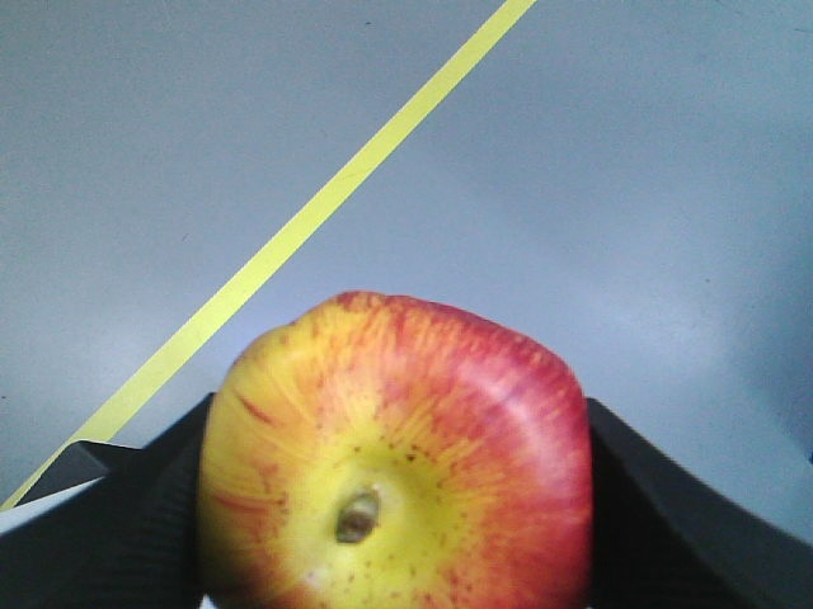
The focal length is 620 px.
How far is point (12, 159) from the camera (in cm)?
130.3
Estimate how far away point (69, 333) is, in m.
1.15
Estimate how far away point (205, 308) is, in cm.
116.9
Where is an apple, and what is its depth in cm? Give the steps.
Pixel: (396, 449)
Edge pixels: (202, 450), (590, 450)
Apparent size = 590 - 202 = 388 px
Real size: about 5.9 cm
Depth = focal length * real size / apparent size = 620 * 5.9 / 388 = 9.4 cm
